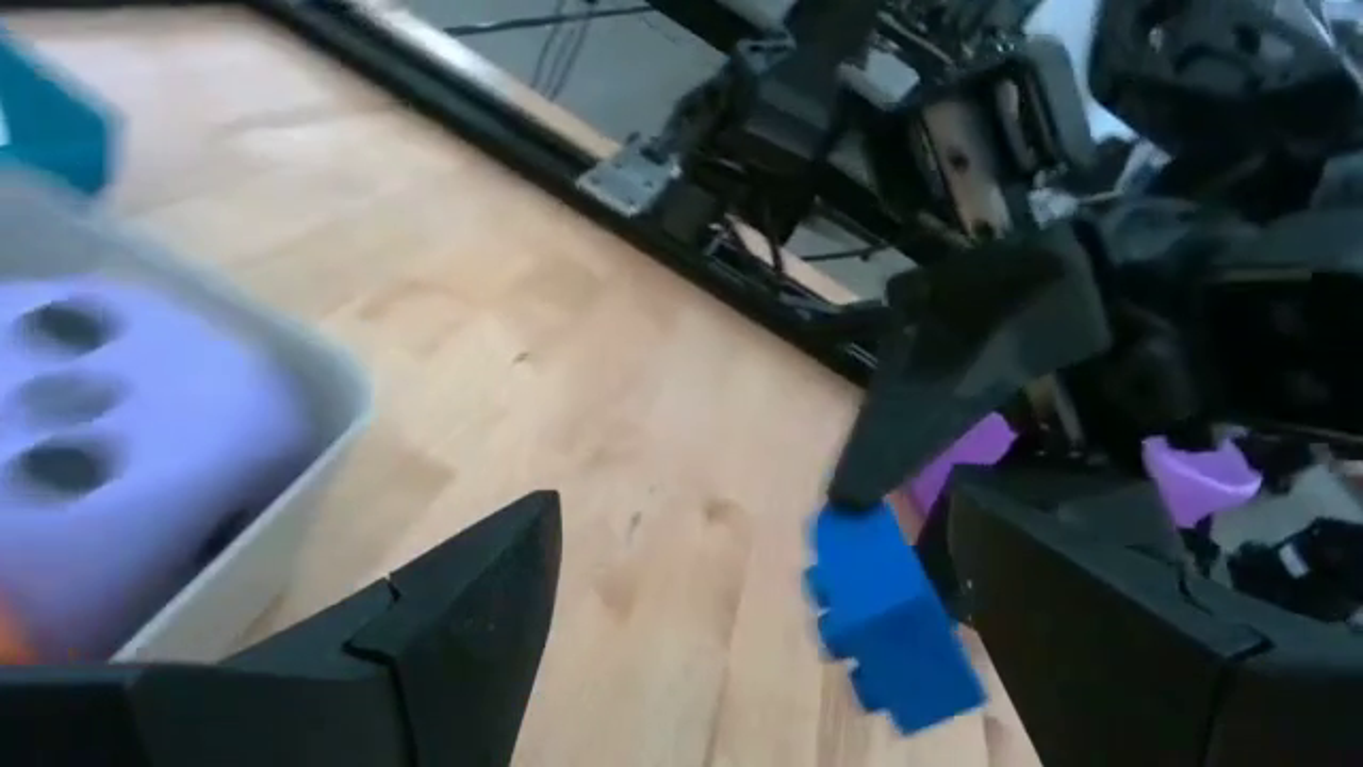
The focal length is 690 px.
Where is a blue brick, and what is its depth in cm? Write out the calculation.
Position in the image: (887, 629)
Edge pixels: (827, 647), (933, 591)
Span in pixels = √((933 − 827)² + (647 − 591)²) = 120 px
Actual span ≈ 2.0 cm
Distance from the camera = focal length × actual span / span in pixels = 690 × 2.0 / 120 = 11.5 cm
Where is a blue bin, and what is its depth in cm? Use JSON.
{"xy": [58, 126], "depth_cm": 24.7}
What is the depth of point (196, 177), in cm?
34.9
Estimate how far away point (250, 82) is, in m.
0.43
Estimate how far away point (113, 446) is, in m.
0.15
